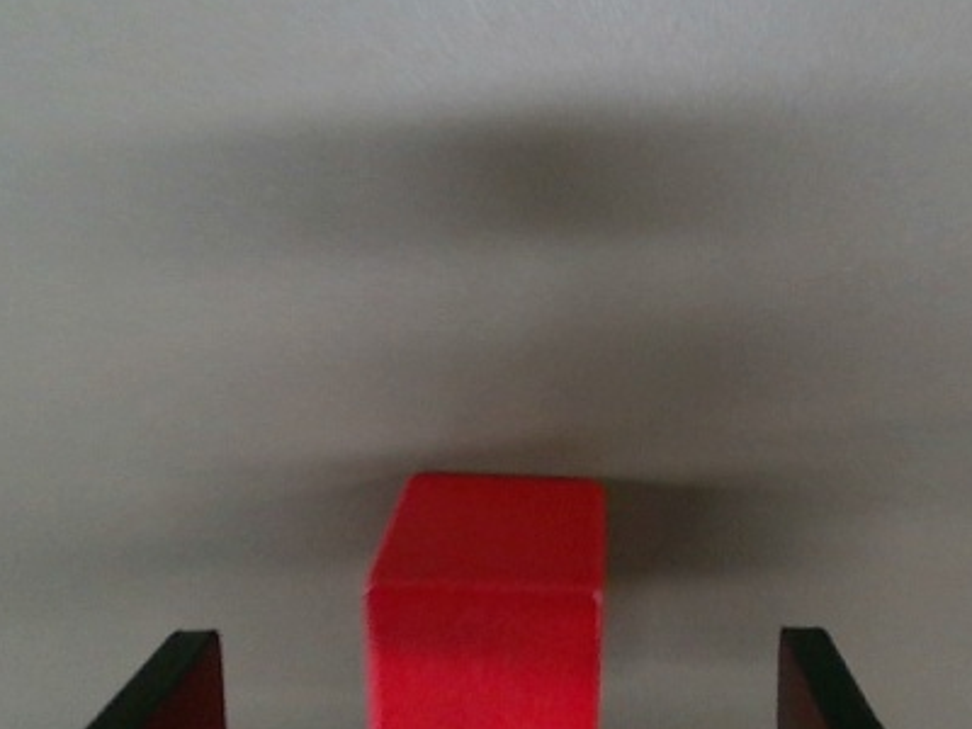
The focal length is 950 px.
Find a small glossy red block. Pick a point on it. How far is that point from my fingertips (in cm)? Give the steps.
Where the fingertips would meet: pixel (502, 651), depth ≈ 16.4 cm
Small glossy red block: pixel (487, 577), depth ≈ 19.5 cm
Ahead = object depth - fingertip depth = 19.5 - 16.4 = 3.1 cm
Right of the fingertips ≈ -0.5 cm
Down from the fingertips ≈ -0.4 cm
Total distance = sqrt(ahead^2 + right^2 + down^2) = sqrt(3.1^2 + (-0.5)^2 + (-0.4)^2) = 3.2 cm
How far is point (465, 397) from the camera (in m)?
0.230
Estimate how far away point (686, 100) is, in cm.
20.9
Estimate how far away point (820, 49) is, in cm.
20.5
